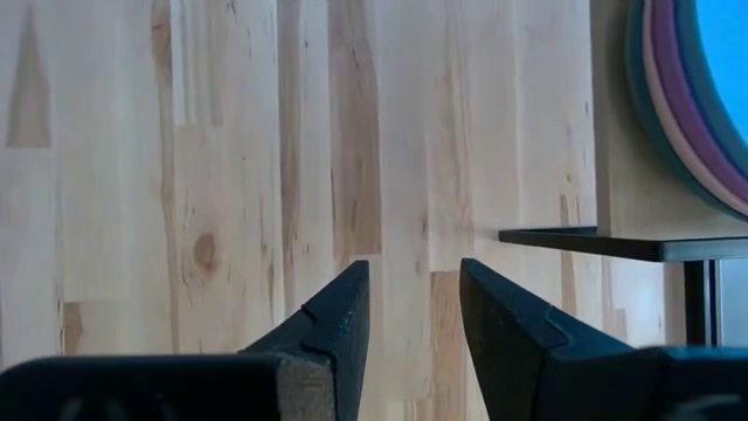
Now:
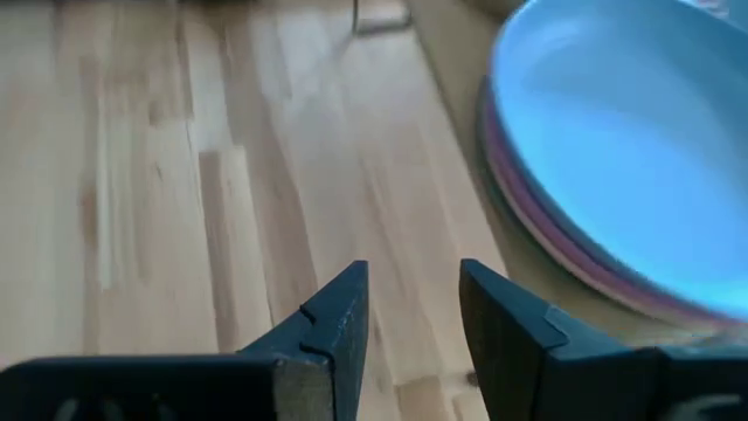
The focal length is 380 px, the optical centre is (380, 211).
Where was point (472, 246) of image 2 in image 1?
[533, 165]
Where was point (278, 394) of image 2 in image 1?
on the gripper
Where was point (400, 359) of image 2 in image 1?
[440, 253]
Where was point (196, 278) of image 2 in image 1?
[266, 139]
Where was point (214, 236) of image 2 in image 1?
[287, 99]
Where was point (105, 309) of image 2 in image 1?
[180, 150]
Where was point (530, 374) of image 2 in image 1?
on the gripper
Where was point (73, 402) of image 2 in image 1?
on the gripper
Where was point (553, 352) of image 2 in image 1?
on the gripper
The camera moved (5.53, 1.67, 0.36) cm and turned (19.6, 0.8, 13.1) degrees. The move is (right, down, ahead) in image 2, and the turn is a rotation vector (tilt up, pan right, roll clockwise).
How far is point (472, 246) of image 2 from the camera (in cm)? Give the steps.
In image 1: (533, 165)
Lens distortion: small
Without the rotation = (533, 165) rotated by (-19.6, -0.8, -13.1) degrees = (528, 262)
Parallax in x = 528 - 472 = 56 px
Pixels from centre = 528 - 380 = 148 px
Depth = (focal length × move right - pixels from centre × move ahead) / parallax = (380 × 5.53 - 148 × 0.36) / 56 = (2101.4 - 53.28) / 56 = 2048.12 / 56 = 36.6 cm
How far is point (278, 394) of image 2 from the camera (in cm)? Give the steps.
In image 1: it moves with the camera, so can't triangulate
Depth ≈ 3.5 cm
